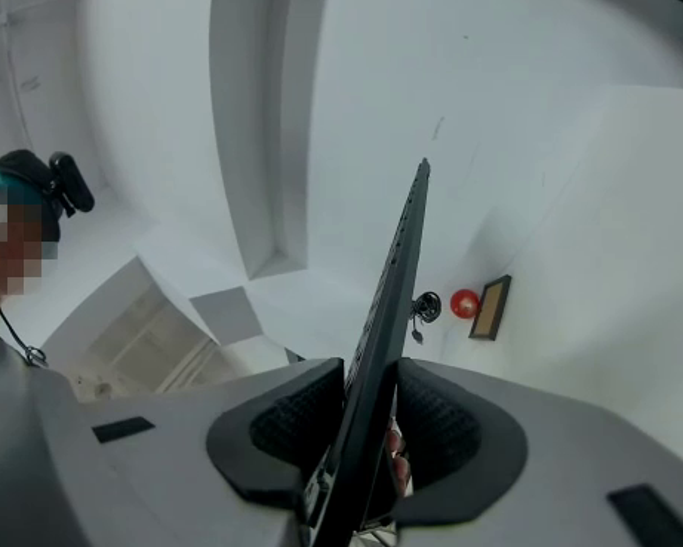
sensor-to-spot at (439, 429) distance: 74 millimetres
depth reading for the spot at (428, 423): 81 millimetres
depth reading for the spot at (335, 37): 325 millimetres
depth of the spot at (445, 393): 73 millimetres
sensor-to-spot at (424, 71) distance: 308 millimetres
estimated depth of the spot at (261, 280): 804 millimetres
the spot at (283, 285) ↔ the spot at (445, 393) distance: 759 millimetres
